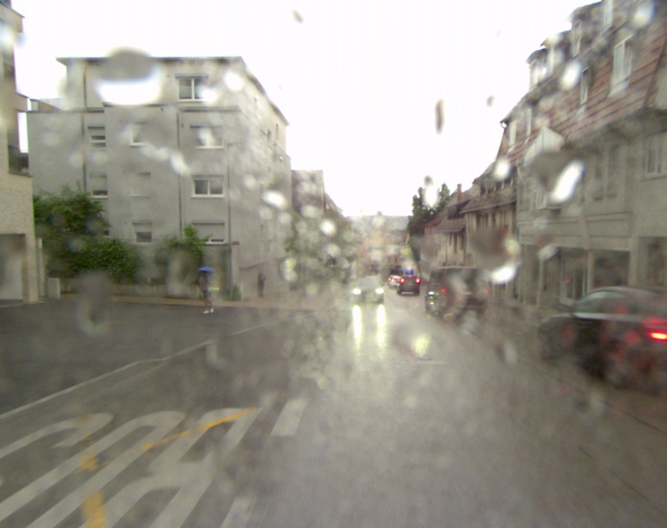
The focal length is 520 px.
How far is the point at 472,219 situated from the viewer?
46012mm

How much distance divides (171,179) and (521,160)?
1838 centimetres

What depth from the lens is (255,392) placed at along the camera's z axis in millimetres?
7749

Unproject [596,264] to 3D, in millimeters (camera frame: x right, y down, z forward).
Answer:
(10100, 26, 19463)

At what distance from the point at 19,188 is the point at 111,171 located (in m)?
10.1

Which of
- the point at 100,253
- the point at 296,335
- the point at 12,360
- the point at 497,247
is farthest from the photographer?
the point at 497,247

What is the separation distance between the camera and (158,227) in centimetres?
2957

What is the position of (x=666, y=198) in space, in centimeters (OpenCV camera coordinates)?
(956, -184, 1449)

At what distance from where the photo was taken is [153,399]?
7.61 meters

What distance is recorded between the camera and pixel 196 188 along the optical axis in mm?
30740

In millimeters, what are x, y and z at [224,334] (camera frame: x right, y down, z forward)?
(-3154, 2092, 15529)

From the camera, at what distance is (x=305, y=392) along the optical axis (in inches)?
300

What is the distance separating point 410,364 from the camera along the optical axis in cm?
954

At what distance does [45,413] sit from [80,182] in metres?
27.6

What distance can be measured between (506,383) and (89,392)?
6.15 meters

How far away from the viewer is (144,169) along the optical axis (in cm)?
2942

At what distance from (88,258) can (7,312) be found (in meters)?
9.61

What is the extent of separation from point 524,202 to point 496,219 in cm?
1165

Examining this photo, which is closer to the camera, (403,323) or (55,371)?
(55,371)

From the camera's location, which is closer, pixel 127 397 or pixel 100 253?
pixel 127 397

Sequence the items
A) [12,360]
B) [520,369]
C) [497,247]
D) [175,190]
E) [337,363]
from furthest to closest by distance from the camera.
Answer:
[497,247] → [175,190] → [12,360] → [337,363] → [520,369]

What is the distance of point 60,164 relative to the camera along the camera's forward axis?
3184 cm

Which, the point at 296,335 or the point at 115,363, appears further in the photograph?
the point at 296,335
